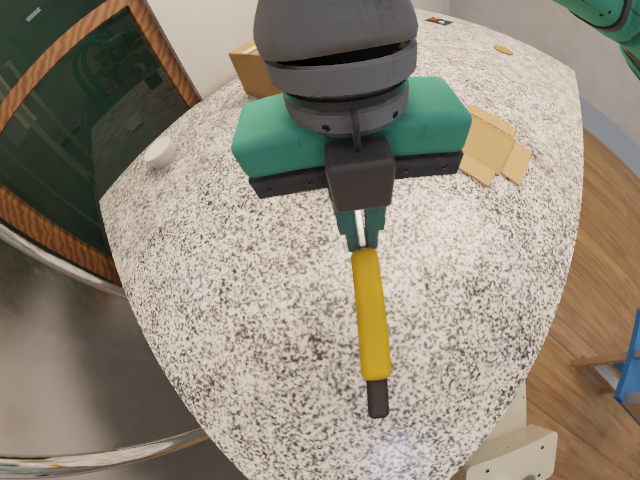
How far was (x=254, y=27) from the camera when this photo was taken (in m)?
0.07

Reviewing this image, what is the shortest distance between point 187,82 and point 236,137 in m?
0.91

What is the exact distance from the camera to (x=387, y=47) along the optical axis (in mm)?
72

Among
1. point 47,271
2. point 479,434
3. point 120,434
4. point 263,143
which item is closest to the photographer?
point 263,143

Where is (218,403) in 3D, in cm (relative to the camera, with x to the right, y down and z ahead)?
(-16.9, 27.2, 32.9)

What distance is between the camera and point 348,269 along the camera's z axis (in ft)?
1.29

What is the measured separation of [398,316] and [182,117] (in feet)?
3.08

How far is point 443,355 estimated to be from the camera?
30.8 cm

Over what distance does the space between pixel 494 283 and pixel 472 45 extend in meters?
1.06

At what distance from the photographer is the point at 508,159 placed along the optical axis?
0.42 meters

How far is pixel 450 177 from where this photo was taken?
435mm

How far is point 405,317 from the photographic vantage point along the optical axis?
0.34 meters

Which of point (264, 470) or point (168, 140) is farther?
point (168, 140)

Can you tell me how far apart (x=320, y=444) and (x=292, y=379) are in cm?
11.3

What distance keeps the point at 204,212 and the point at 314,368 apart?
1.284 ft

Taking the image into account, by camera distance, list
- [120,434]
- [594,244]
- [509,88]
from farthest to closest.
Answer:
1. [594,244]
2. [509,88]
3. [120,434]

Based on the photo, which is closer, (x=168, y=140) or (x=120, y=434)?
(x=120, y=434)

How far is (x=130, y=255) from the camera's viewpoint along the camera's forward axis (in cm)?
50.5

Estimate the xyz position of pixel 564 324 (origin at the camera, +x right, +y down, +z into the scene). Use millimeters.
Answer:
(1486, 514, 928)

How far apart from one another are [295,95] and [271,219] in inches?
14.90

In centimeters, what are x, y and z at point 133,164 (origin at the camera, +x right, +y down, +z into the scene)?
(-67.3, -27.2, 69.5)

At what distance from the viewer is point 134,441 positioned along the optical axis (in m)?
0.31

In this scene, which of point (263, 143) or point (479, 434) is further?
point (479, 434)
